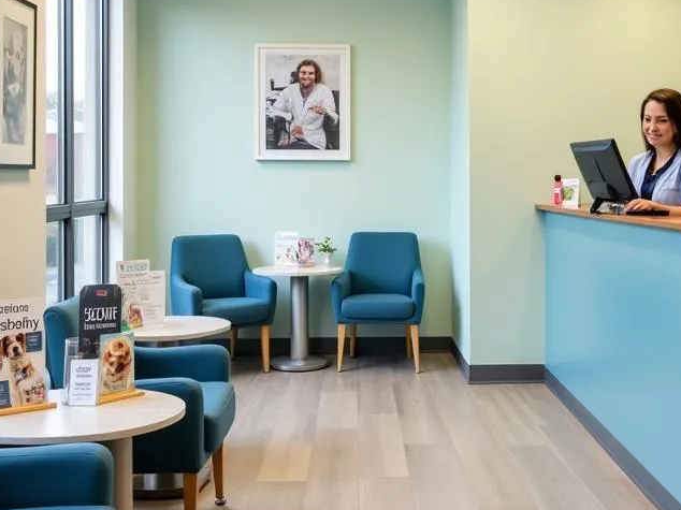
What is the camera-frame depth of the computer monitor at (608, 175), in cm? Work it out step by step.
Edge pixels: (595, 140), (616, 205)
Physical span across the view: about 29.7 cm
Span in the image = sqrt((616 - 595)^2 + (205 - 140)^2) = 68 px
Focal length: about 880 px
Distance from the camera = focal length * physical span / span in the image = 880 * 29.7 / 68 = 384.4 cm
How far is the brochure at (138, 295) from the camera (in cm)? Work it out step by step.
Edge pixels: (135, 259), (135, 332)
Physical span across the view: about 29.8 cm
Span in the image = 332 - 259 = 73 px
Distance from the camera = focal length * physical span / span in the image = 880 * 29.8 / 73 = 359.2 cm
